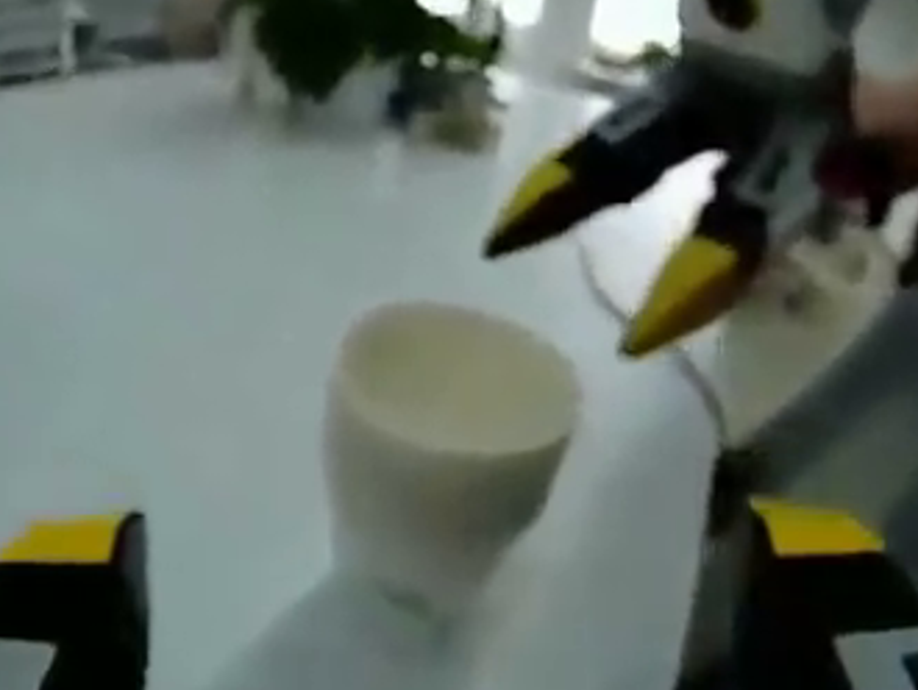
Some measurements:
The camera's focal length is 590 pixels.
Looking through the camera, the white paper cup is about six inches away.
